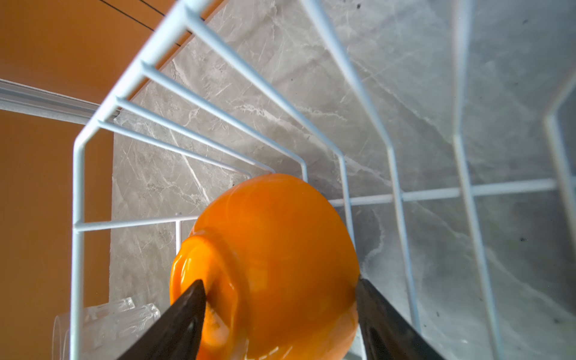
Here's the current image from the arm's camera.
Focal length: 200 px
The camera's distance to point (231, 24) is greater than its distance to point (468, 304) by 0.131 m.
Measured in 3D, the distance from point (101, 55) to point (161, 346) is 0.474 m.
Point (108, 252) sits 0.487 m from the camera.
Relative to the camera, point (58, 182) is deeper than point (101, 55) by 0.096 m.
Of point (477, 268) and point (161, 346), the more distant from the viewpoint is point (477, 268).
